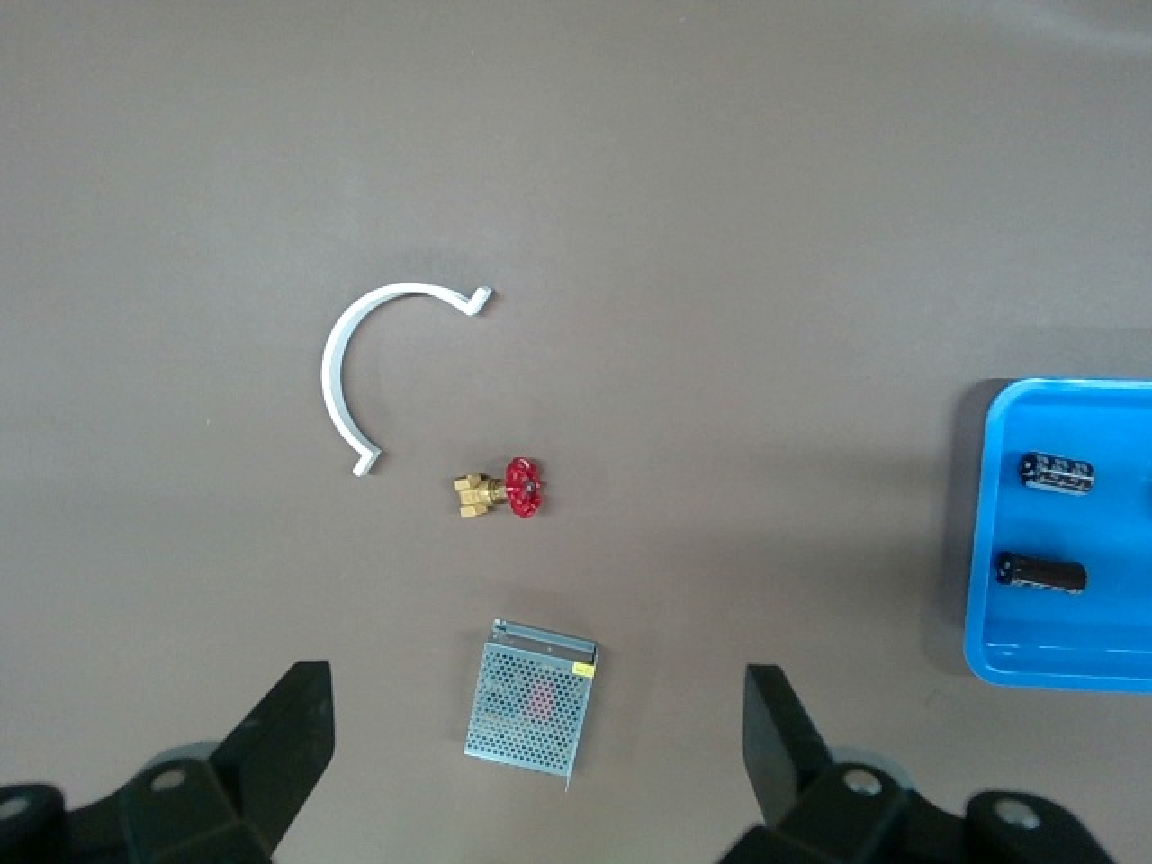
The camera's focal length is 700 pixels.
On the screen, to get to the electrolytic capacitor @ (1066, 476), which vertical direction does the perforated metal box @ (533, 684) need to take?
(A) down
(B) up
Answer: B
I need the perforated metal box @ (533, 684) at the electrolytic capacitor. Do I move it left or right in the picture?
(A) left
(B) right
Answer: B
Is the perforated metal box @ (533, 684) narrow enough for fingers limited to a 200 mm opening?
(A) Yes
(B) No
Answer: A
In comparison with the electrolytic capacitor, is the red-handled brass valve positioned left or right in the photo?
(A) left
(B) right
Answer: A
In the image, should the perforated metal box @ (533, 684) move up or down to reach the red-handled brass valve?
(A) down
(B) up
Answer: B
